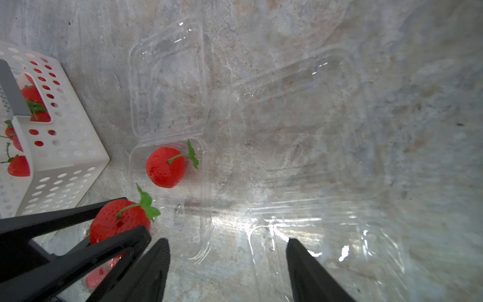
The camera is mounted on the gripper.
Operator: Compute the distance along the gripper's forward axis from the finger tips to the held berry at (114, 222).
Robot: 2.6 cm
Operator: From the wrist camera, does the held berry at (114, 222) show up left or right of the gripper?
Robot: left
